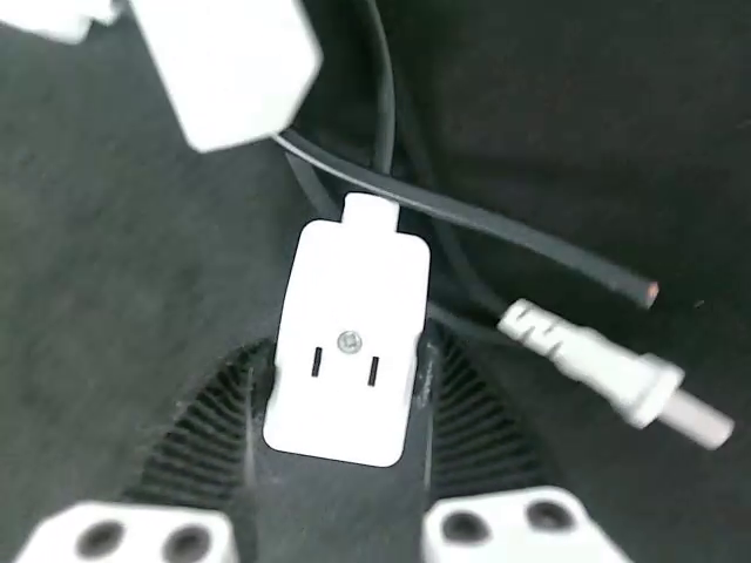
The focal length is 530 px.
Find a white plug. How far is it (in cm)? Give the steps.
Position in the image: (353, 313)
Opposite edges: (329, 457), (373, 196)
Span in the image = √((373 - 329)² + (457 - 196)²) = 265 px
Actual span ≈ 5.8 cm
Distance = focal length × actual span / span in the image = 530 × 5.8 / 265 = 11.6 cm
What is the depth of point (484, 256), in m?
0.134
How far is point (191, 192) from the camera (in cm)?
13.1
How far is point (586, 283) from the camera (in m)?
0.135
